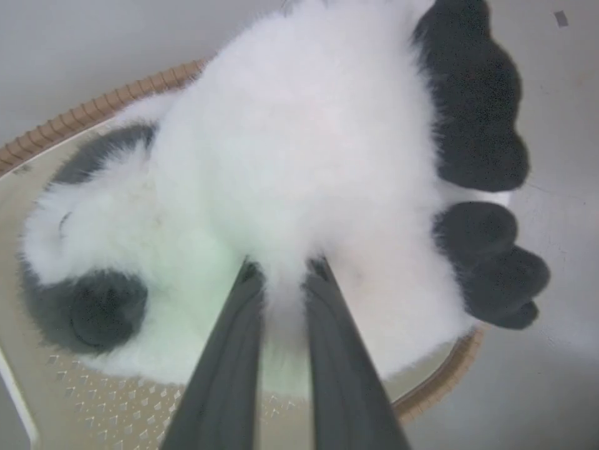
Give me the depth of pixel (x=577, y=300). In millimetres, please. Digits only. 361
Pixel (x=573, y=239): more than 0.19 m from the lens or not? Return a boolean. True
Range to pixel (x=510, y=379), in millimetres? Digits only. 348
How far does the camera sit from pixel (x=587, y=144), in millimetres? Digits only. 370
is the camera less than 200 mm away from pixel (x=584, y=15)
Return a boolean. False
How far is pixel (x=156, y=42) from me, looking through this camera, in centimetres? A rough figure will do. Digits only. 20
